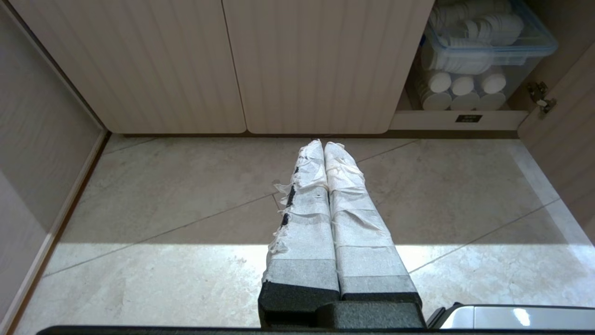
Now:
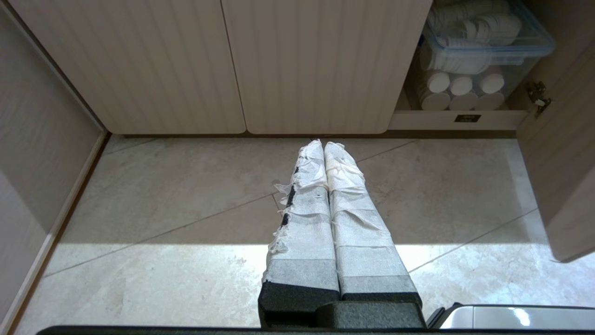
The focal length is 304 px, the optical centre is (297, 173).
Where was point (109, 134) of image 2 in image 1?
[109, 133]
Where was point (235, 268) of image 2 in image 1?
[236, 268]
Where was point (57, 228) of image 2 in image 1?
[57, 228]
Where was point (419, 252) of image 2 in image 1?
[419, 252]
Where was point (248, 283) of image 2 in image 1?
[248, 283]
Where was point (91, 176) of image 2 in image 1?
[91, 176]
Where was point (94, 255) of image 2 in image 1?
[94, 255]
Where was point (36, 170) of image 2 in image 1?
[35, 169]
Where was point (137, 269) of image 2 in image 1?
[137, 269]
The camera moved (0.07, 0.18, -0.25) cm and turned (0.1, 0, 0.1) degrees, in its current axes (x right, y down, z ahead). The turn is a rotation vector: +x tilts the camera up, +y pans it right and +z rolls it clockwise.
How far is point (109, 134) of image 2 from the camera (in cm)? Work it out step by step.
Match in image 1: (109, 133)
Lens distortion: small
Corrected for the turn = (109, 133) rotated by (-0.1, 0, -0.1) degrees = (109, 134)
Disparity in x = 109 - 109 = 0 px, too small to triangulate
Depth by eye ≈ 100.4 cm
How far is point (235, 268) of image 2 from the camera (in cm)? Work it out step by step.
Match in image 1: (236, 268)
Lens distortion: small
Corrected for the turn = (236, 268) rotated by (-0.1, 0, -0.1) degrees = (236, 269)
Disparity in x = 236 - 235 = 1 px, too small to triangulate
Depth by eye ≈ 75.2 cm
